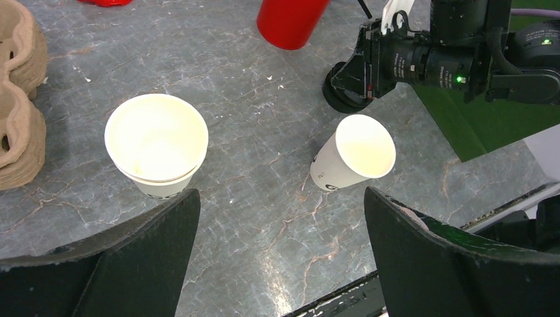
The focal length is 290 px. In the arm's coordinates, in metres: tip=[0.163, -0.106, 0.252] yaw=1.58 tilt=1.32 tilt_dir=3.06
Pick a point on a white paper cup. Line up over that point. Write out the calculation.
White paper cup: at (354, 158)
Where the gripper would land: (218, 250)
Gap right in the image ≈ 0.146 m
Gap up in the image ≈ 0.103 m
Image right, in the arm's axes = (cos(yaw), sin(yaw)) = (cos(1.58), sin(1.58)) = (-0.009, 1.000)
Image up, in the arm's axes = (-sin(yaw), cos(yaw)) = (-1.000, -0.009)
Move = gap right × image right + gap up × image up = 0.146 × (-0.009, 1.000) + 0.103 × (-1.000, -0.009) = (-0.104, 0.145) m
Target = tip + move = (0.163, -0.106) + (-0.104, 0.145) = (0.059, 0.039) m
Length of the move = √((-0.104)² + 0.145²) = 0.178 m
Already lined up (within 0.02 m)? 0.178 ≥ 0.02, so no
